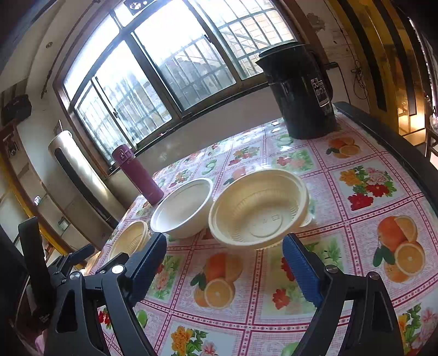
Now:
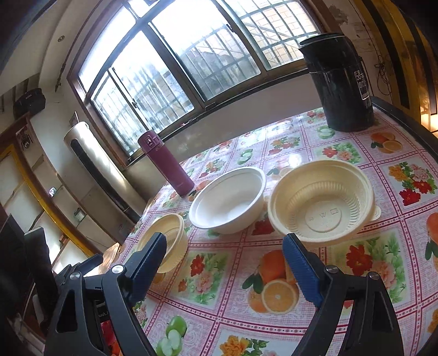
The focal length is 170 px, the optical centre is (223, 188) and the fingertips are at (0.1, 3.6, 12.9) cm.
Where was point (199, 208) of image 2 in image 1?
[160, 216]
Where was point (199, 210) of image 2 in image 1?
[160, 218]
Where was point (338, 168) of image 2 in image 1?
[280, 176]
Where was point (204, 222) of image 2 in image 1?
[163, 228]
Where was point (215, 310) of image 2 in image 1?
[168, 304]
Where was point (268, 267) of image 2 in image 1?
[212, 268]
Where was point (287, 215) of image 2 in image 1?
[231, 221]
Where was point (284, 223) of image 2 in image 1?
[226, 229]
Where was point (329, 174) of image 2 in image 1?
[272, 183]
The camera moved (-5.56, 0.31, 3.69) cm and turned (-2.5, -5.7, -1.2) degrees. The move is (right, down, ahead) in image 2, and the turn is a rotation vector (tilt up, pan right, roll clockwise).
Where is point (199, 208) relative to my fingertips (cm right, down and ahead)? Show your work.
Same point in image 1: (160, 216)
Lens distortion: too large to triangulate
Depth by eye ~ 32.4 cm
Right of the camera = (x - centre x) * depth / focal length = (199 - 223) * 32.4 / 170 = -4.6 cm
Down from the camera = (y - centre y) * depth / focal length = (208 - 188) * 32.4 / 170 = 3.8 cm
From the fingertips = (right, down, depth) - fingertips = (-4.6, 3.8, 32.4) - (0.1, 3.6, 12.9) = (-4.7, 0.2, 19.5) cm
Between the fingers? no
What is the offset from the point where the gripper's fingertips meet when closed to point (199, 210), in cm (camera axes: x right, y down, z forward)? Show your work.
Same point in image 1: (160, 218)
Lens distortion: too large to triangulate
Depth by eye ~ 31.9 cm
Right of the camera ~ -4.5 cm
Down from the camera ~ 4.3 cm
From the fingertips = (right, down, depth) - fingertips = (-4.5, 4.3, 31.9) - (0.1, 3.6, 12.9) = (-4.6, 0.7, 19.0) cm
Between the fingers? no
